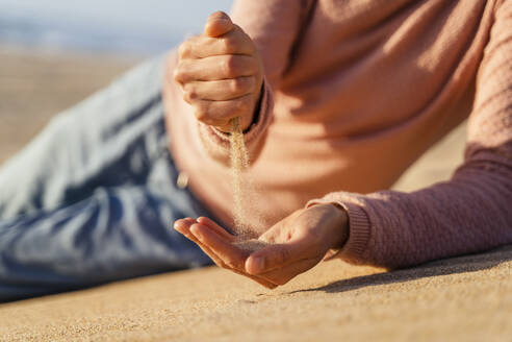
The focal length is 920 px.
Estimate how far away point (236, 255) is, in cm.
79.6
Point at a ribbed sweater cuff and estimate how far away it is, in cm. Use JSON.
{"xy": [354, 231], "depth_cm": 88.5}
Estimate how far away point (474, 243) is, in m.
0.960
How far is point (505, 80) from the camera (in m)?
0.997
